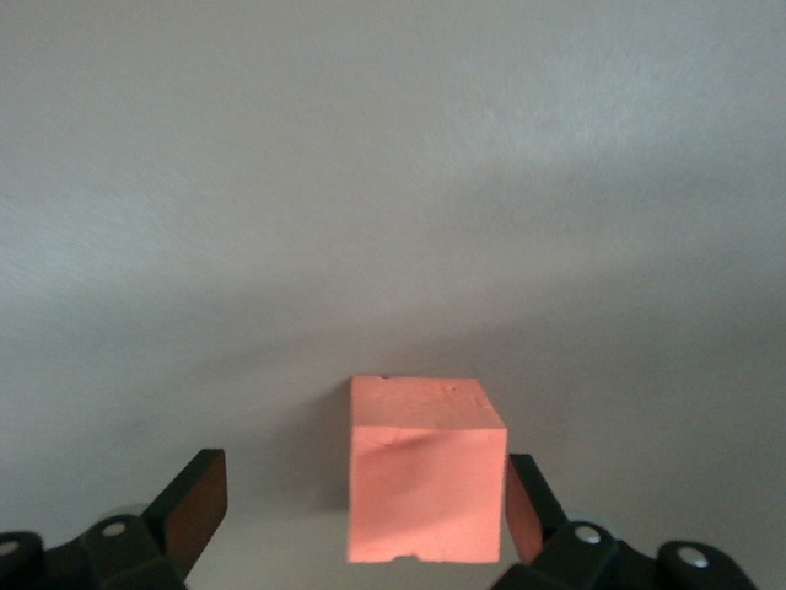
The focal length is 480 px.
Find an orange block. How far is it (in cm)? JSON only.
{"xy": [428, 468], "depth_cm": 18.1}
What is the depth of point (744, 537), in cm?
25.9
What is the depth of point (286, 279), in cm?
22.3
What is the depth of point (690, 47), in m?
0.214
